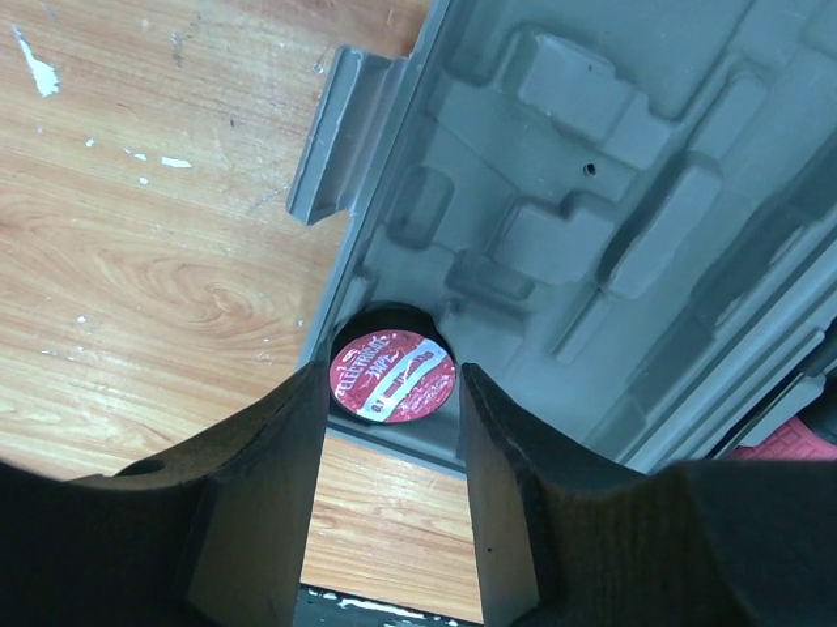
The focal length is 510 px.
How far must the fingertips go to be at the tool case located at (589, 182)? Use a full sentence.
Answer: Right now, the tool case located at (589, 182) is 7.8cm from the gripper tips.
